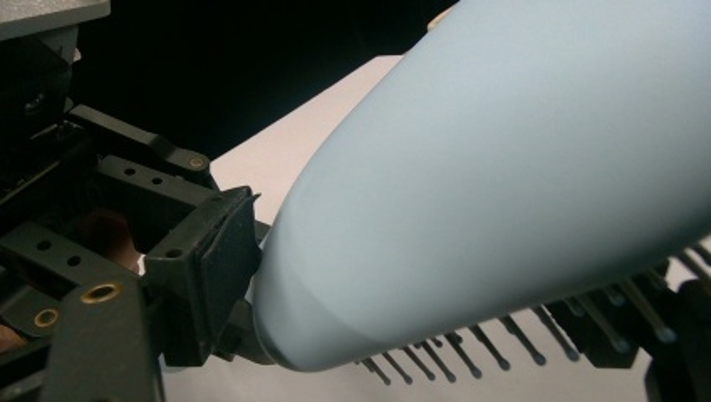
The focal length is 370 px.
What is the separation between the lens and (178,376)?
0.225 meters

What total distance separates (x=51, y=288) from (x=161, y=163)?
2.20 inches

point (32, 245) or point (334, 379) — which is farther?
point (334, 379)

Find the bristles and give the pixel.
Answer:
(475, 372)

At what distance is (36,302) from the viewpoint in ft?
0.310

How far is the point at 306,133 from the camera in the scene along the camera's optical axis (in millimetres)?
457

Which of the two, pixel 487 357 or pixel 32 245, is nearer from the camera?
pixel 32 245

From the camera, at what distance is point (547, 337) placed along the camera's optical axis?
166 millimetres

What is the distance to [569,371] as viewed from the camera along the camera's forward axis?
15.2cm

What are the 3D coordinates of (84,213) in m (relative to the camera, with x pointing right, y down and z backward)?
(-0.101, 0.005, -0.135)

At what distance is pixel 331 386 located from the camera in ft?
0.605

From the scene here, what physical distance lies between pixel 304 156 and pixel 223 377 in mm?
249

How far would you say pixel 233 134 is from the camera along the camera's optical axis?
1025 mm

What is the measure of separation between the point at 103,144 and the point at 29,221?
0.041 meters

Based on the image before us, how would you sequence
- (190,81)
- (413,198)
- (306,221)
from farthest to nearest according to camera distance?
(190,81), (306,221), (413,198)

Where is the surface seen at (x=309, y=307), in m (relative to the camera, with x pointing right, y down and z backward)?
(-0.010, 0.023, -0.079)

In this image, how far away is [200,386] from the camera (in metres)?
0.213

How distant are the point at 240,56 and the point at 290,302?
0.987 metres
